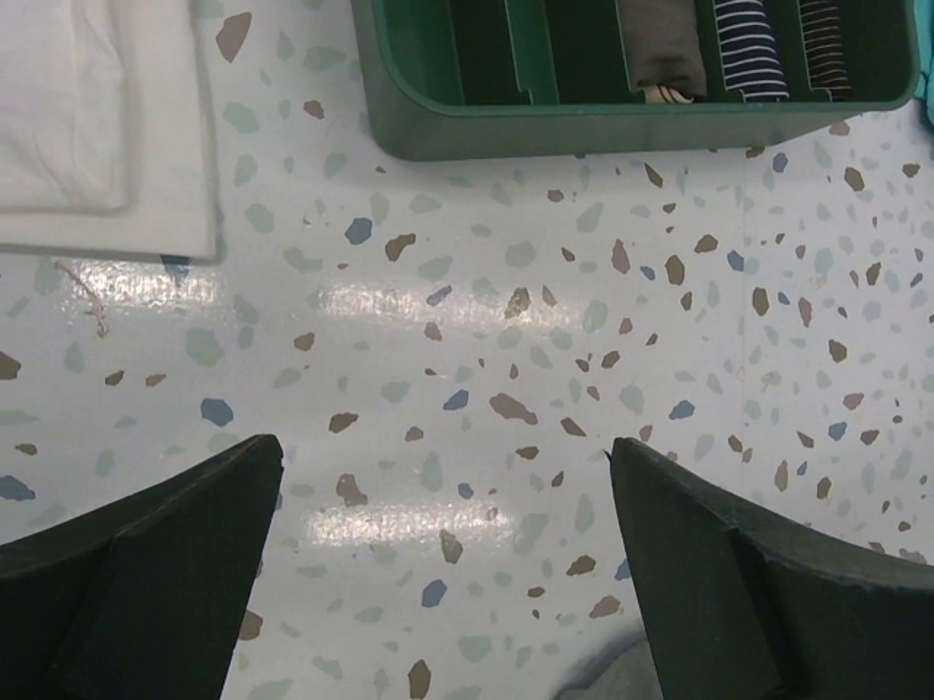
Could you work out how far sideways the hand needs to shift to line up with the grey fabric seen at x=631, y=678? Right: 4in.
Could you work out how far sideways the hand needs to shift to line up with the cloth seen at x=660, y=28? Right: 4in.
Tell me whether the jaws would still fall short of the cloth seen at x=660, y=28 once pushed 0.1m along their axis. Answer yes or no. Yes.
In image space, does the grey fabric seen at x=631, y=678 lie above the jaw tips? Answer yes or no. No.
